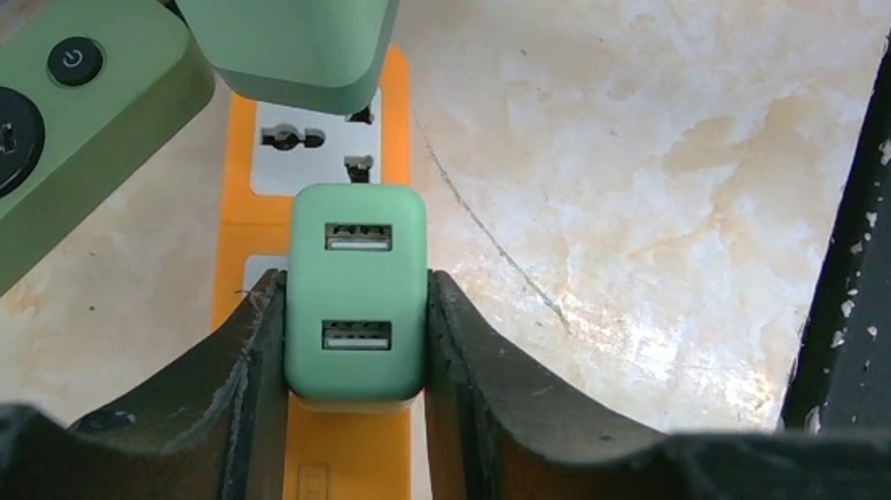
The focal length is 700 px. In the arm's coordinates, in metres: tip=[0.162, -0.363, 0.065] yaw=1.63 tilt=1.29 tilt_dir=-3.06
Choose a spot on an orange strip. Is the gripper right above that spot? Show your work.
Orange strip: pixel (357, 489)
Where the gripper would land: (358, 289)
Gap right in the image ~ -0.001 m
Gap up in the image ~ -0.039 m
Image right, in the arm's axes = (cos(yaw), sin(yaw)) = (cos(1.63), sin(1.63)) = (-0.059, 0.998)
Image up, in the arm's axes = (-sin(yaw), cos(yaw)) = (-0.998, -0.059)
Move = gap right * image right + gap up * image up = -0.001 * (-0.059, 0.998) + (-0.039) * (-0.998, -0.059) = (0.039, 0.001) m
Target = tip + move = (0.162, -0.363) + (0.039, 0.001) = (0.201, -0.362) m
Distance to move = sqrt(0.039**2 + 0.001**2) = 0.039 m
Lined up (within 0.02 m)? 0.039 >= 0.02, so no
